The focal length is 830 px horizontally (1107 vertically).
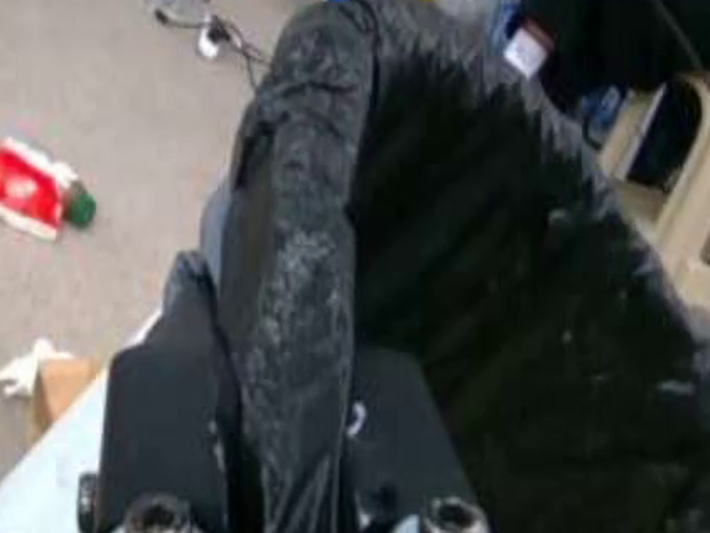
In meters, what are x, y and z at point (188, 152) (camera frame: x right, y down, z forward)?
(-0.339, -0.174, 1.648)

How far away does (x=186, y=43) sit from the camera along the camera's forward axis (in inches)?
85.13

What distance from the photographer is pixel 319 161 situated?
131 mm

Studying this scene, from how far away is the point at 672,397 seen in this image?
0.25m

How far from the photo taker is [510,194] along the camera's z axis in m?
0.22

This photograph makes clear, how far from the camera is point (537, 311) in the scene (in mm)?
241

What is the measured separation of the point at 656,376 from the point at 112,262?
3.544 feet

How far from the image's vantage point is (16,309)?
40.73 inches

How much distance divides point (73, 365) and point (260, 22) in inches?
73.46

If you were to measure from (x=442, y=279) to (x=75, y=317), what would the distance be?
0.95 meters

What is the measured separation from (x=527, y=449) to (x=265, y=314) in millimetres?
163

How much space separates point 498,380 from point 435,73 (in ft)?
0.29

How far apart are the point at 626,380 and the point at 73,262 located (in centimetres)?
105.7

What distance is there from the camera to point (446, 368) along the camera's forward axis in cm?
23.9

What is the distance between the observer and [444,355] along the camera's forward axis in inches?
9.30

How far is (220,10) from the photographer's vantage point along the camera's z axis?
255.7 centimetres

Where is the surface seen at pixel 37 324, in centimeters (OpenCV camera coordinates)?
(-42.2, 5.7, 103.8)

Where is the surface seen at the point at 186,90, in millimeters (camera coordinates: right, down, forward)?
(-396, -311, 1907)
